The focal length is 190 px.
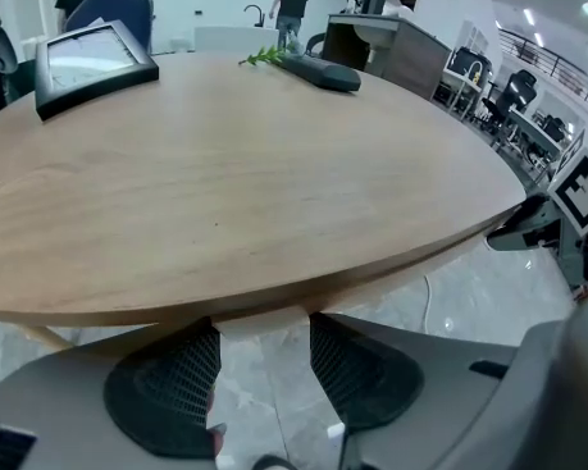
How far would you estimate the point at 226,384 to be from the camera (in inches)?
13.65

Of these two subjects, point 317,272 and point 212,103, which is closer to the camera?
point 317,272

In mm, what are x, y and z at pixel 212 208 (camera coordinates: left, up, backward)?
(23, 7, -51)

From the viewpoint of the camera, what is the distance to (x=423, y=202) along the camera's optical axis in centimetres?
7.6

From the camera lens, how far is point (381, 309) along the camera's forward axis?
0.540 meters

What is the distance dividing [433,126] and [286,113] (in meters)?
0.194

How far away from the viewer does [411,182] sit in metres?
0.084

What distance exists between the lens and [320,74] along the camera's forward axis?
0.150 meters

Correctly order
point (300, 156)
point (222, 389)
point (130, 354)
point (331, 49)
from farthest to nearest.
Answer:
point (331, 49) → point (222, 389) → point (300, 156) → point (130, 354)

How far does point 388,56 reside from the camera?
0.736m

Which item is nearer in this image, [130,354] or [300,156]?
[130,354]

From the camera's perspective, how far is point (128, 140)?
0.061 m

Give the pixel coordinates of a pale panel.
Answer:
(263, 323)

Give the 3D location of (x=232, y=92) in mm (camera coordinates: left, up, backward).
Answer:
(41, 102, -112)

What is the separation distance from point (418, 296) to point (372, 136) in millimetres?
660

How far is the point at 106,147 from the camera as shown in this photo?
0.183 feet

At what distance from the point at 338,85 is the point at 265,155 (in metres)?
0.156

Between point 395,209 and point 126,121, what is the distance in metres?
0.137
